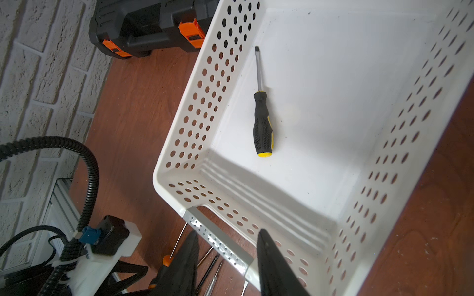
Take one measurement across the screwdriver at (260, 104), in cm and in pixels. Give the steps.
True size ≈ 15.5 cm
Opposite edges: (256, 46), (264, 157)
Apparent size = sqrt((264 - 256)^2 + (157 - 46)^2) = 111 px
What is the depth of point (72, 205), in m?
0.466
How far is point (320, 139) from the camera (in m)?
0.196
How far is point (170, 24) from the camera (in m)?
0.248
